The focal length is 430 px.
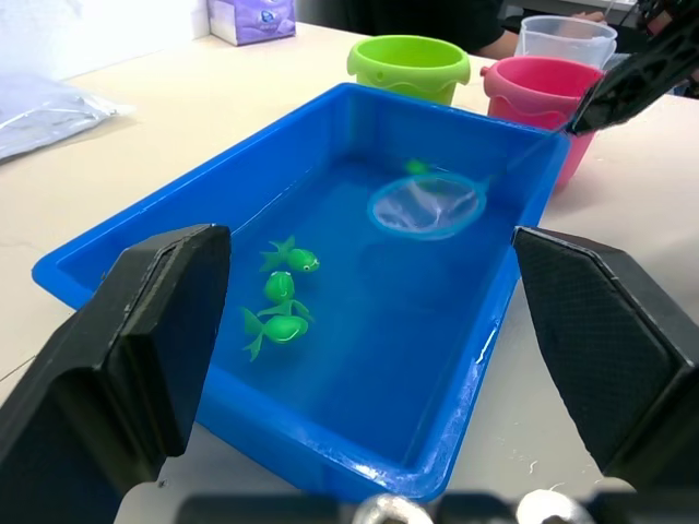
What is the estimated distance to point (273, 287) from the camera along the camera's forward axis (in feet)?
0.829

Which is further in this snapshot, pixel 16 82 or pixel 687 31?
pixel 16 82

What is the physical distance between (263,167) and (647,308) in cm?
28.7

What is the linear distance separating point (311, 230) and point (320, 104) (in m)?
0.108

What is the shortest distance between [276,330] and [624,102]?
0.779 ft

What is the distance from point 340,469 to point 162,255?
9.8cm

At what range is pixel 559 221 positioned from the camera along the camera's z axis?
35.4 centimetres

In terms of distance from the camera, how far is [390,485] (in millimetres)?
129

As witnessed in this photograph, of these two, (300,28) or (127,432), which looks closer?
(127,432)

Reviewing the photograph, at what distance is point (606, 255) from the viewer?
0.232 ft

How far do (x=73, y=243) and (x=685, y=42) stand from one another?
1.057ft

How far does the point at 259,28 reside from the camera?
0.713 metres

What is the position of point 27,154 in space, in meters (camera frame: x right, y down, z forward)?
(-0.320, -0.106, 0.425)

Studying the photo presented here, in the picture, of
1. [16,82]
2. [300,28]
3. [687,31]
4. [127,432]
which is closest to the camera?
[127,432]

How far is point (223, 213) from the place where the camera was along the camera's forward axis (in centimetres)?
29.2

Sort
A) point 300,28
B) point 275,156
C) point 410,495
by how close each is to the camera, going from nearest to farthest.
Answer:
point 410,495 → point 275,156 → point 300,28

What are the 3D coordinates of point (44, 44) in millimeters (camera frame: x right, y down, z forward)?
(-403, -288, 564)

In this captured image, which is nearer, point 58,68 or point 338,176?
point 338,176

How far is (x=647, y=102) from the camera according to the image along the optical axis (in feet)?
0.781

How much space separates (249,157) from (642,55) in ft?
0.789

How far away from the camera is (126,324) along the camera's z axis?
58 millimetres

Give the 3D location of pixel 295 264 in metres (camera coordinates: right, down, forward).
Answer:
(-0.034, 0.003, 0.279)

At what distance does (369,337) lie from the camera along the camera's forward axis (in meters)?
0.242
